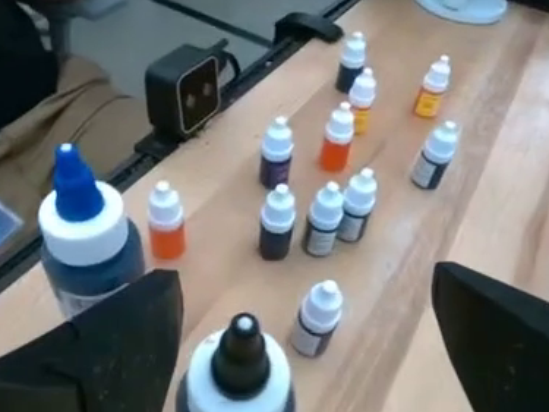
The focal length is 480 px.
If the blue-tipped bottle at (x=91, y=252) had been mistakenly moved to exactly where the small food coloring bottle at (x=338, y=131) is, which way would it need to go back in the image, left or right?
Left
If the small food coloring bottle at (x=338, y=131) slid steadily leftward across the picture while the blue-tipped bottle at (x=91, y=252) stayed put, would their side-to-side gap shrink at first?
Yes
